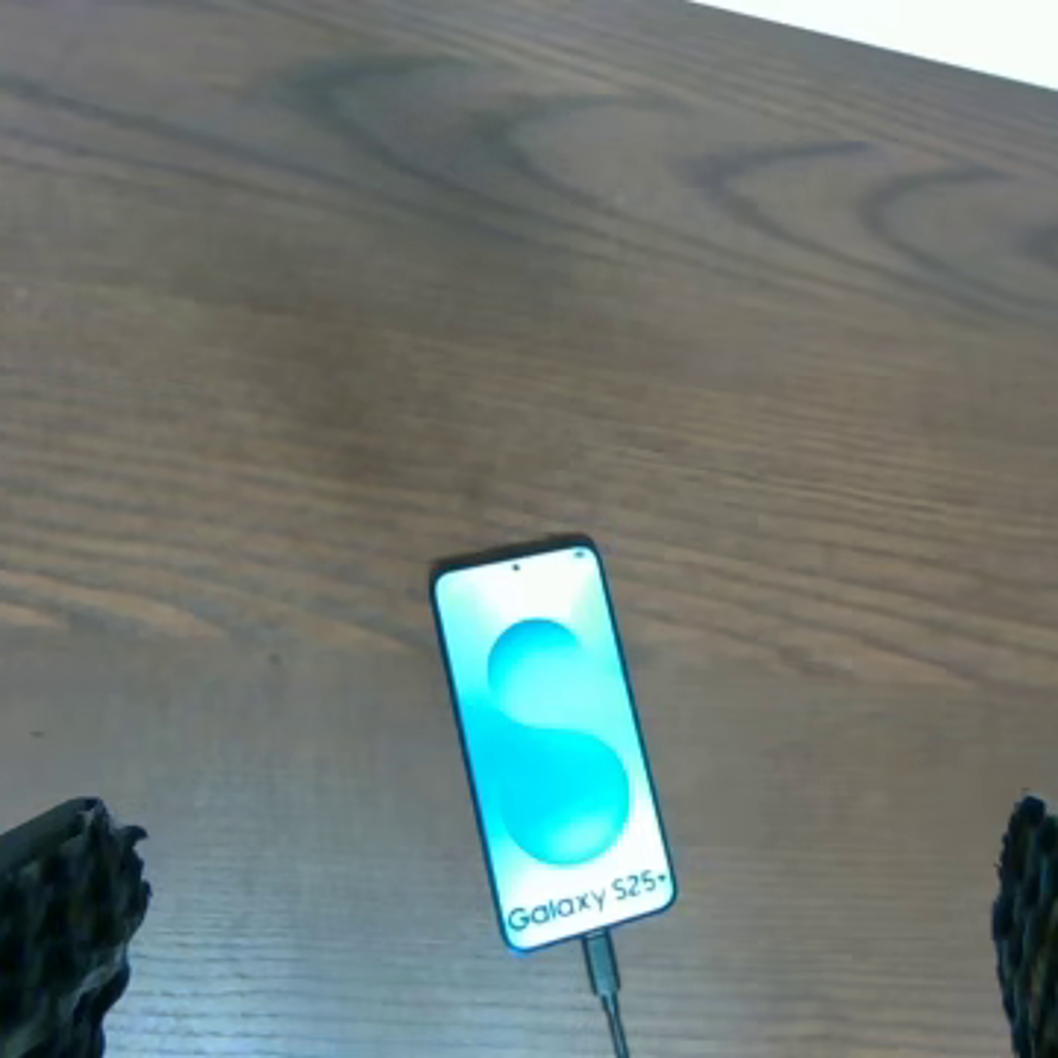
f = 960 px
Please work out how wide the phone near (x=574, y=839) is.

I'd put it at 3 in.

